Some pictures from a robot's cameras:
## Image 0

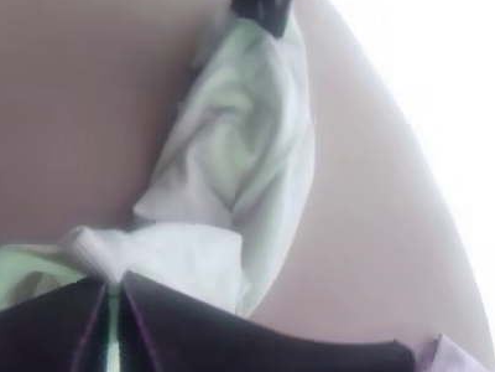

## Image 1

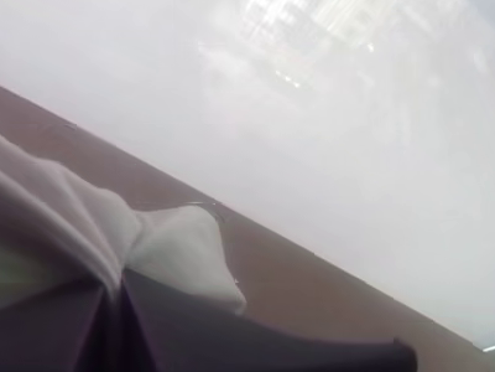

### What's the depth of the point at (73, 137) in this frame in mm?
200

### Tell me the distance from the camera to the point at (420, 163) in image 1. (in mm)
348

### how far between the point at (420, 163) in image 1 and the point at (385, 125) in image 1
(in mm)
53

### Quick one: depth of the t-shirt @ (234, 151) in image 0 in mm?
342

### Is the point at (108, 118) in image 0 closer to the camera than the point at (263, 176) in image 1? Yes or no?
no

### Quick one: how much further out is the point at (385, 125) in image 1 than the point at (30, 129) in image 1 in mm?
138

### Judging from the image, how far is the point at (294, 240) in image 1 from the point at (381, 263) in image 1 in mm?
84

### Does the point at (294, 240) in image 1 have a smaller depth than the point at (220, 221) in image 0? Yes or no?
yes

